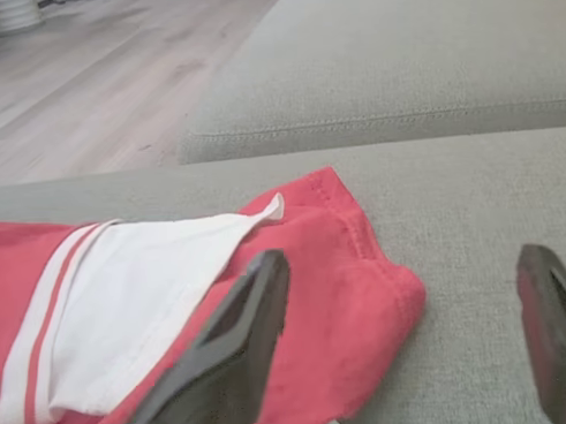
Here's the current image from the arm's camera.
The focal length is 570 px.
depth order the spot at pixel column 92, row 58 vs the spot at pixel column 321, row 260 - farther: the spot at pixel column 92, row 58
line length the spot at pixel column 185, row 205 to the spot at pixel column 504, row 398: 25 centimeters
viewer distance to the spot at pixel column 197, row 52: 228 centimeters
the spot at pixel column 163, row 136 distance to camera: 159 centimeters
direct distance the spot at pixel column 163, row 136–the spot at pixel column 197, row 52: 80 centimeters
sensor-to-spot at pixel column 185, row 205 distance: 39 centimeters
the spot at pixel column 504, row 398 range from camera: 20 centimeters
